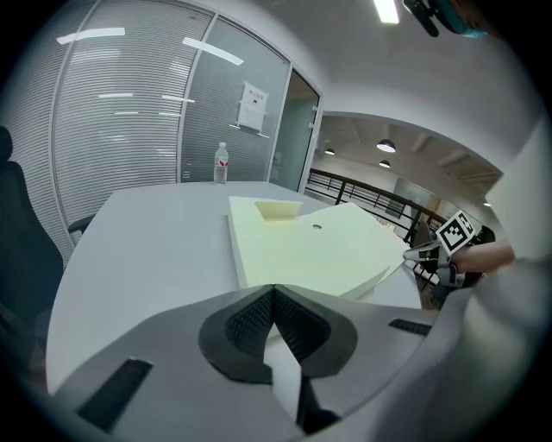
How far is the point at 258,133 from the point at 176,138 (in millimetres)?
851

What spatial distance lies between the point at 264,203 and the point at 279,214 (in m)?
0.058

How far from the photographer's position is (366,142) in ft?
9.399

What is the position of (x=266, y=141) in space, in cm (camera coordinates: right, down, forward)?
(-7.8, -97.6, 141.9)

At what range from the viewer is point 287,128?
1712mm

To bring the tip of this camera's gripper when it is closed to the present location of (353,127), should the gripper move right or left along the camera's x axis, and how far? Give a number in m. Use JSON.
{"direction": "right", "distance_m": 2.192}

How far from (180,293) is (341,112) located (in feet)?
9.188

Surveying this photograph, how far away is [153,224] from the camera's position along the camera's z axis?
0.789ft

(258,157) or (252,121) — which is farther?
(258,157)

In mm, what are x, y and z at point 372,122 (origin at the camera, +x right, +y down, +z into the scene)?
(2534, -2578, 2377)

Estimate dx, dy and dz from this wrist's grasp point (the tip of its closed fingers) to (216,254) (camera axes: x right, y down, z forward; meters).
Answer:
(-0.108, 0.002, 0.104)

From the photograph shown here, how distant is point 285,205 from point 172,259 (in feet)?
0.991

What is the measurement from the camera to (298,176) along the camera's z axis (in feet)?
7.564

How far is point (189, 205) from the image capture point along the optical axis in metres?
0.370

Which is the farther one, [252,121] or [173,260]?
[252,121]

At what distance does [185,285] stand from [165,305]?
0.037m

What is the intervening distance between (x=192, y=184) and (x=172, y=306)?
2.150 ft

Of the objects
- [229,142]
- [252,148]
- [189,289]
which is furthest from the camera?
[252,148]

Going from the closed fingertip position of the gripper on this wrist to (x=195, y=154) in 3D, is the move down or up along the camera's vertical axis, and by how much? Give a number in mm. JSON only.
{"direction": "up", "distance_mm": 640}

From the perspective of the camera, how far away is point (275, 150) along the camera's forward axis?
1764mm

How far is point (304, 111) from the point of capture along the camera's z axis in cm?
173.4

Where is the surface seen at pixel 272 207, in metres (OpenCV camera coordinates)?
(-0.001, -0.041, 0.363)

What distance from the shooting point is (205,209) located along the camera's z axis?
370mm

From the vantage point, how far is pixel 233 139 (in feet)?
3.733

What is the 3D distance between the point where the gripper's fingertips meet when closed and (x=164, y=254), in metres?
0.206

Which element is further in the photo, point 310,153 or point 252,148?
point 310,153

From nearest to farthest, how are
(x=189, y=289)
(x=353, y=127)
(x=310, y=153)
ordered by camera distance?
(x=189, y=289)
(x=310, y=153)
(x=353, y=127)
